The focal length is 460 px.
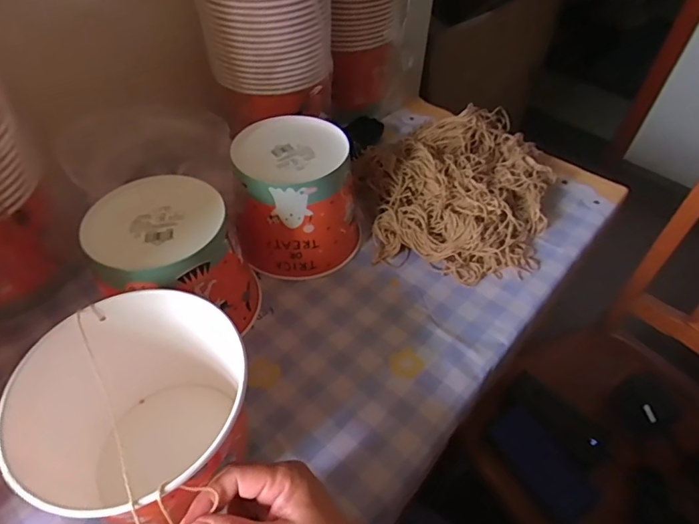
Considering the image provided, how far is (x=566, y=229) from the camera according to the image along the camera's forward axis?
2.102ft

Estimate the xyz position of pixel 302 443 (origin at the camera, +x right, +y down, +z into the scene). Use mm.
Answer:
(-44, 169, 432)

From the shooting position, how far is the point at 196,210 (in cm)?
45.6

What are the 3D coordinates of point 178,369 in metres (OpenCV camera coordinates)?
(-0.161, 0.101, 0.435)

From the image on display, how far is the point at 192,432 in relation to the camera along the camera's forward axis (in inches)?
18.09

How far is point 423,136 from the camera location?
691mm

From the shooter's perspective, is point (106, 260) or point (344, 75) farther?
point (344, 75)

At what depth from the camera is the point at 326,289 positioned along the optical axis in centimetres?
55.6

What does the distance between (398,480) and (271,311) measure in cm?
22.5

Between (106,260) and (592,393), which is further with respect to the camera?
(592,393)

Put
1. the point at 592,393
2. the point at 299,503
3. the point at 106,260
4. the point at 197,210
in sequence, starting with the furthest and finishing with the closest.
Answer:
the point at 592,393
the point at 197,210
the point at 106,260
the point at 299,503

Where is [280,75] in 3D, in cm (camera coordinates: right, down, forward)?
(-8.7, -23.5, 58.4)

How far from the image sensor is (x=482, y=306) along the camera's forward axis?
544mm

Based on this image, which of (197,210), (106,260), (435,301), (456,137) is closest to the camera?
(106,260)

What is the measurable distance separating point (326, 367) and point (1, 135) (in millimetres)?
370

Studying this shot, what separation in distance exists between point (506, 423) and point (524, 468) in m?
0.067

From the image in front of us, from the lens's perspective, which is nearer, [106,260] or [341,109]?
[106,260]

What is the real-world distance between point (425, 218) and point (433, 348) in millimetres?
170

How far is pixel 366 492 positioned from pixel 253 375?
0.159 meters

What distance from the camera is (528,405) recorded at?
28.51 inches

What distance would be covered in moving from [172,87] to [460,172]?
1.291 ft

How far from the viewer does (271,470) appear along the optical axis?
30.6 cm

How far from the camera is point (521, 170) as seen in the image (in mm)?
642
